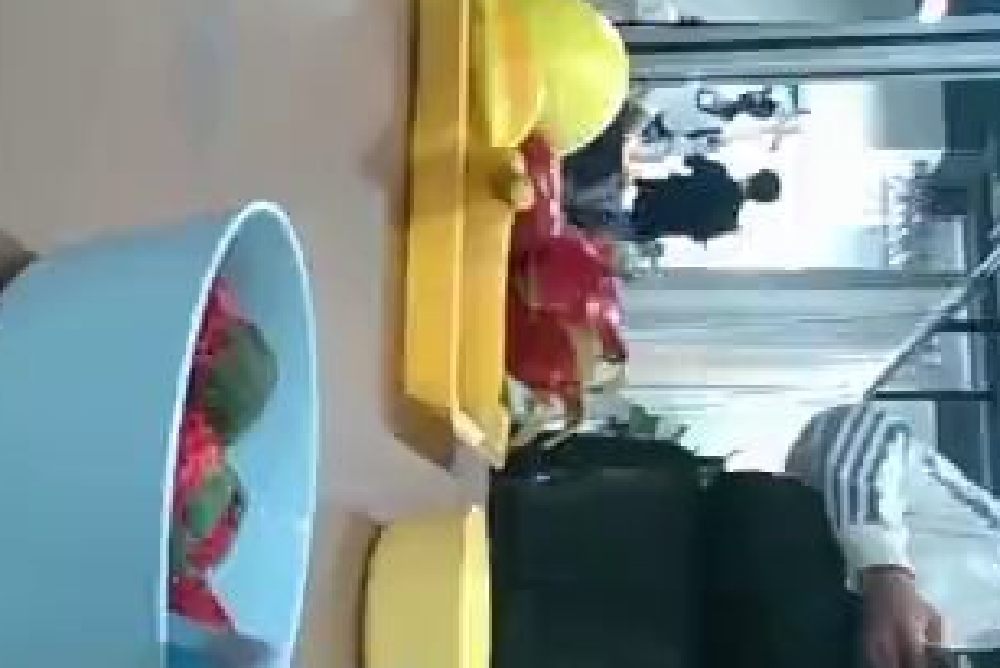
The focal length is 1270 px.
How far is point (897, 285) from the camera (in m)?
6.57
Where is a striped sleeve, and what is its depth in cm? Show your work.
Position in the image: (851, 451)
Edge pixels: (846, 555), (854, 405)
Span in the image = sqrt((854 - 846)^2 + (555 - 405)^2) = 150 px
Real span ≈ 19.3 cm
Distance from the camera = focal length * real span / span in the image = 1270 * 19.3 / 150 = 163.4 cm
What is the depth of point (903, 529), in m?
1.52
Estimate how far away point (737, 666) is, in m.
1.46
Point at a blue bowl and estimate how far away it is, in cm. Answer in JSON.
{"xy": [57, 477], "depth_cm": 19.9}
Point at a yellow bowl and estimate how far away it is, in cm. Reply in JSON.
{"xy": [425, 581], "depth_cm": 56.5}
